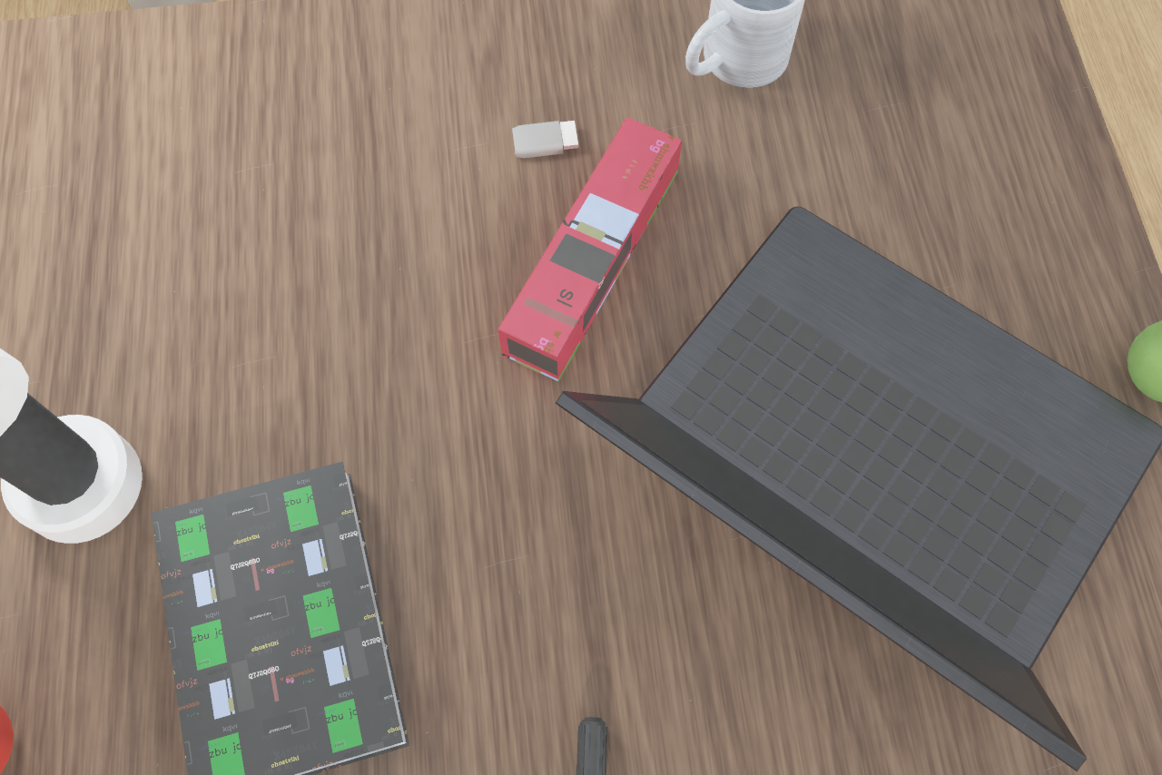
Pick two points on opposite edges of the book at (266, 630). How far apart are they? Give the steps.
True size ≈ 13.1 cm
Edge pixels: (171, 651), (379, 606)
Size in the image = √((379 - 171)² + (651 - 606)²) = 213 px
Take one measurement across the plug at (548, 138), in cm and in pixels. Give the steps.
True size ≈ 4.9 cm
Edge pixels: (514, 142), (576, 135)
Size in the image = √((576 - 514)² + (142 - 135)²) = 62 px
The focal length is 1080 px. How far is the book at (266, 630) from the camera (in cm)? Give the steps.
Depth = focal length · true size / size in the image = 1080 · 13.1 / 213 = 66.4 cm
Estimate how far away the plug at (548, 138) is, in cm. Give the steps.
Depth = focal length · true size / size in the image = 1080 · 4.9 / 62 = 85.4 cm
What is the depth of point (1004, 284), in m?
0.81
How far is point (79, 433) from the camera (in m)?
0.72
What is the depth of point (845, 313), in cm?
78.2
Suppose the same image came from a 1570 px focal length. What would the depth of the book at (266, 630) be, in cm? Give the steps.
Depth = focal length · true size / size in the image = 1570 · 13.1 / 213 = 96.6 cm
